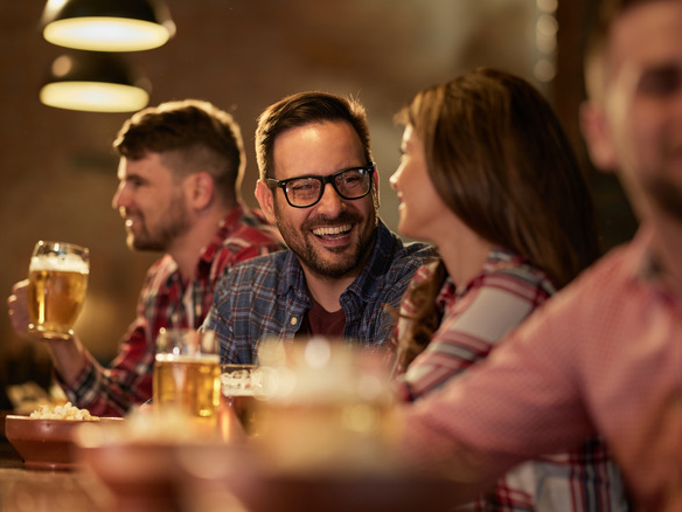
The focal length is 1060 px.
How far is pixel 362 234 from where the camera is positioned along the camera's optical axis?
8.76 ft

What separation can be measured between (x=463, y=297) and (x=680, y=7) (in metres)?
0.71

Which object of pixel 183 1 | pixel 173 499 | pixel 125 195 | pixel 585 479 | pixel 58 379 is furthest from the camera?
pixel 183 1

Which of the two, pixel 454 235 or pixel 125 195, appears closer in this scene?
pixel 454 235

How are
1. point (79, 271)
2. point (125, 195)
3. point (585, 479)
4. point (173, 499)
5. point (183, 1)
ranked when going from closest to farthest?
point (173, 499) → point (585, 479) → point (79, 271) → point (125, 195) → point (183, 1)

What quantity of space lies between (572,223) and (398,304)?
0.86 meters

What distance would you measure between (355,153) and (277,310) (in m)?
0.44

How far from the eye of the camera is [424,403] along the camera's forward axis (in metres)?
1.29

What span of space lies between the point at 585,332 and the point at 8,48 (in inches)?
215

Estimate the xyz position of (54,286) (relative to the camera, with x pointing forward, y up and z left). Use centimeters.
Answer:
(248, -7, 66)

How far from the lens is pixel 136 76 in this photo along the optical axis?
498 cm

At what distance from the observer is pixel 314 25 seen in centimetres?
626

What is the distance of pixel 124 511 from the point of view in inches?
41.5

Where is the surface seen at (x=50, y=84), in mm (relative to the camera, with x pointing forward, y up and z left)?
(4822, 771, 1308)

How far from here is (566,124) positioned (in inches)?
187

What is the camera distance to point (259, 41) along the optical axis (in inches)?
244

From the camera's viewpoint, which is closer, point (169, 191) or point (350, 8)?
point (169, 191)

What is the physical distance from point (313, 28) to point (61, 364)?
3.54 meters

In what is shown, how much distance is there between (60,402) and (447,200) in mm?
3138

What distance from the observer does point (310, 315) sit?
277 cm

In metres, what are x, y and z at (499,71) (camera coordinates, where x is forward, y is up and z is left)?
(1.81, 0.31, -0.27)

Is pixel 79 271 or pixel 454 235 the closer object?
pixel 454 235

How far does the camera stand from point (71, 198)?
6.08 meters
